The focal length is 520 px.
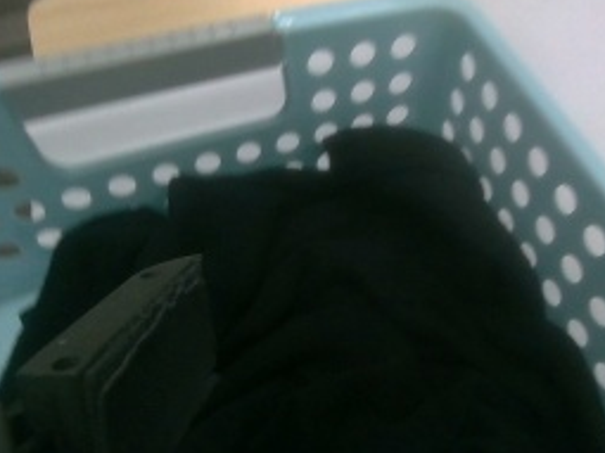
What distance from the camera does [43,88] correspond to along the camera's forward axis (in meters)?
0.158

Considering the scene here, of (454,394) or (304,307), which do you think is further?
(304,307)

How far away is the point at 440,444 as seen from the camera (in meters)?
0.144

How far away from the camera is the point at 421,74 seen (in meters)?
0.188

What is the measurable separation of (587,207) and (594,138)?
13.9 cm

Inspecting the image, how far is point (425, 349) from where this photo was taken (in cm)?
16.2

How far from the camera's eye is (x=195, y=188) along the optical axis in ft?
0.606

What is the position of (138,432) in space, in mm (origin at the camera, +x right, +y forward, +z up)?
(-21, 71, -28)

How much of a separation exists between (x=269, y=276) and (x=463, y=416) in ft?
0.257

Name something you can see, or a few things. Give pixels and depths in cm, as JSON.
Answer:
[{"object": "black cloth", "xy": [373, 345], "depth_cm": 16.3}]

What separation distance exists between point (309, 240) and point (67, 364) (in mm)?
123

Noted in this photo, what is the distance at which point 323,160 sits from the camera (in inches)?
8.08

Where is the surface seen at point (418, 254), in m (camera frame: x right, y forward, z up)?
(0.040, 0.175, -0.010)

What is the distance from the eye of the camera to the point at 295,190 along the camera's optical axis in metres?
0.196

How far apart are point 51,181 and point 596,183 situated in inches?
6.55

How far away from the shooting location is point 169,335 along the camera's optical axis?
82mm

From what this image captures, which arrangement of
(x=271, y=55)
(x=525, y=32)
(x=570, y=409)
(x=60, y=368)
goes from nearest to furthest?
(x=60, y=368) → (x=570, y=409) → (x=271, y=55) → (x=525, y=32)

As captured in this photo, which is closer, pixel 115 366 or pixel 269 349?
pixel 115 366
